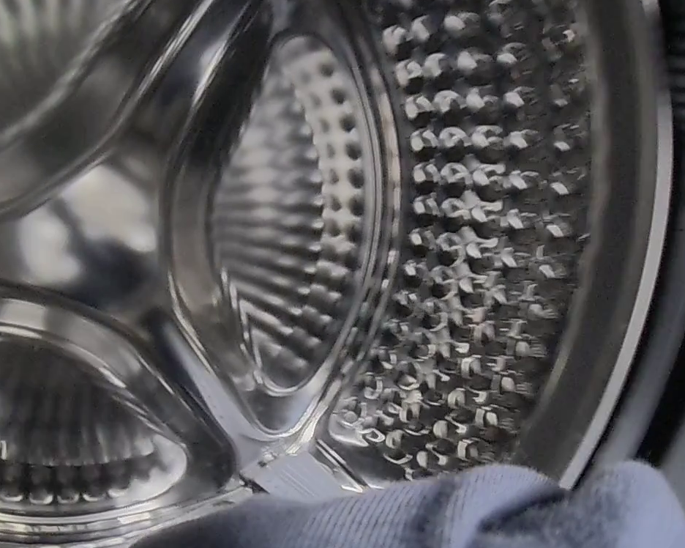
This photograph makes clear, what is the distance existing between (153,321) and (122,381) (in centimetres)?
5.2

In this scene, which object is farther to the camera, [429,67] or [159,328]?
[429,67]

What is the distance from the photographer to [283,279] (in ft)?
1.027

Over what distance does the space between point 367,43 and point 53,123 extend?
0.247 metres

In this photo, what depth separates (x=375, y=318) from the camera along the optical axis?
1.197 ft

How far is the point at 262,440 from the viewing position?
30.7cm

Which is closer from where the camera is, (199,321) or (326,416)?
(199,321)

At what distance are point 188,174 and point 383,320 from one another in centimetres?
21.9

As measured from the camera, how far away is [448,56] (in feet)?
0.895

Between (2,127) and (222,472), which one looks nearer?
(2,127)

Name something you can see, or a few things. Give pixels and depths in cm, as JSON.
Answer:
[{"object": "steel drum", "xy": [1, 231], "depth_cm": 15.9}]

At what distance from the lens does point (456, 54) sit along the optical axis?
268mm

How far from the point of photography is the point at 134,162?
0.195 metres

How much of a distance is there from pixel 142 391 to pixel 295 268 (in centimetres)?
15.9

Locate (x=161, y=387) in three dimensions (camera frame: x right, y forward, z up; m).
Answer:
(-0.131, 0.246, -0.080)

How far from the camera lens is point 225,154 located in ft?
0.765

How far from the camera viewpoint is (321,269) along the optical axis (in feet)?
1.127

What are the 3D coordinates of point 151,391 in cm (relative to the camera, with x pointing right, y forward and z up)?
(-13.7, 24.2, -8.3)
